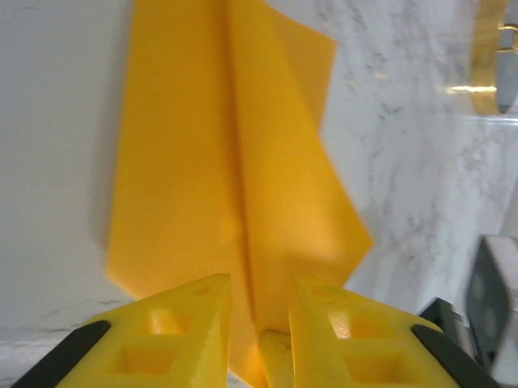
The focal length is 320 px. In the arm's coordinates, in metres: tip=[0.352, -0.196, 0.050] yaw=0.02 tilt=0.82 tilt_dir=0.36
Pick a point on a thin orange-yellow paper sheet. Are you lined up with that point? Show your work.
Thin orange-yellow paper sheet: pixel (227, 185)
Where the gripper would land, going straight down: (189, 249)
Offset right in the picture ≈ 0.018 m
Offset up in the picture ≈ 0.023 m
Picture right, in the arm's axes = (cos(yaw), sin(yaw)) = (cos(0.02), sin(0.02)) = (1.000, 0.020)
Picture up, in the arm's axes = (-sin(yaw), cos(yaw)) = (-0.020, 1.000)
Move = offset right × picture right + offset up × picture up = 0.018 × (1.000, 0.020) + 0.023 × (-0.020, 1.000) = (0.018, 0.023) m
Goal = tip + move = (0.352, -0.196) + (0.018, 0.023) = (0.370, -0.173) m
Length of the move = √(0.018² + 0.023²) = 0.029 m
Lined up (within 0.02 m)? 0.029 ≥ 0.02, so no
